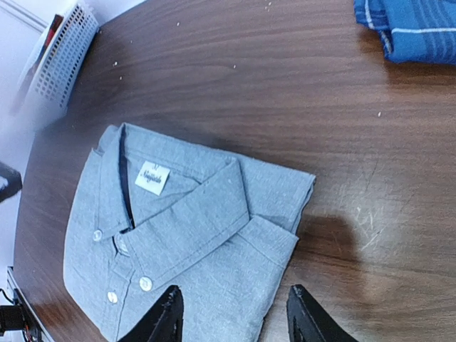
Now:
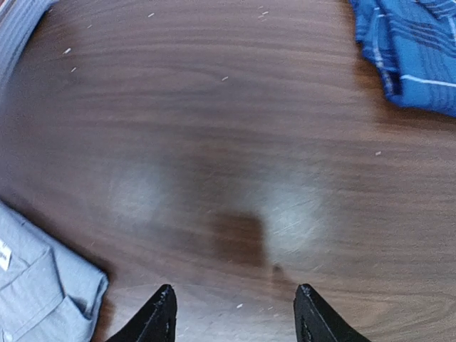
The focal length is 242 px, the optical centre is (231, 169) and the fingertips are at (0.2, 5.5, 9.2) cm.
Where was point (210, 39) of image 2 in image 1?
[223, 36]
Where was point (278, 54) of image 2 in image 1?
[281, 37]
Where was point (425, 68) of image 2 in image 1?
[419, 17]
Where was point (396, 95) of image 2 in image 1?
[392, 53]
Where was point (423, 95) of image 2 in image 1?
[418, 46]
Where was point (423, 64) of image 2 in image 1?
[417, 14]
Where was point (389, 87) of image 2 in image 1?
[388, 47]
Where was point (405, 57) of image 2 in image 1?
[393, 11]
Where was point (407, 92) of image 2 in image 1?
[396, 46]
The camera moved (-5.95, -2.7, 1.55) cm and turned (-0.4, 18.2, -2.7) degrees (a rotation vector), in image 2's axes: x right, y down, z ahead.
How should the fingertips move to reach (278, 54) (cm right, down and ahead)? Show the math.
Match in image 1: (281, 37)
Lens distortion: large, but it mostly cancels out here
With the camera's turn undone = (281, 37) rotated by (0.4, -18.2, 2.7) degrees = (210, 38)
Disparity in x = 210 - 278 = -68 px
Pixels from centre = 210 - 231 = -21 px
Depth = (focal length · move right - pixels from centre · move ahead) / disparity = (242 · (-5.95) - (-21) · 1.55) / (-68) = (-1439.9 - (-32.55)) / (-68) = -1407.35 / (-68) = 20.7 cm
Right of the camera ≈ 4.4 cm
Down from the camera ≈ -10.8 cm
From the fingertips = (right, down, depth) - fingertips = (4.4, -10.8, 20.7) - (0.2, 5.5, 9.2) = (4.2, -16.3, 11.5) cm
Would closing now pinch that exact spot? no
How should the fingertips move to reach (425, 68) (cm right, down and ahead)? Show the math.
Match in image 1: (419, 17)
Lens distortion: large, but it mostly cancels out here
With the camera's turn undone = (419, 17) rotated by (0.4, -18.2, 2.7) degrees = (323, 46)
Disparity in x = 323 - 425 = -102 px
Pixels from centre = 323 - 231 = 92 px
Depth = (focal length · move right - pixels from centre · move ahead) / disparity = (242 · (-5.95) - 92 · 1.55) / (-102) = (-1439.9 - 142.6) / (-102) = -1582.5 / (-102) = 15.5 cm
Right of the camera ≈ 17.5 cm
Down from the camera ≈ -9.1 cm
From the fingertips = (right, down, depth) - fingertips = (17.5, -9.1, 15.5) - (0.2, 5.5, 9.2) = (17.3, -14.6, 6.3) cm
Would closing now pinch that exact spot? no
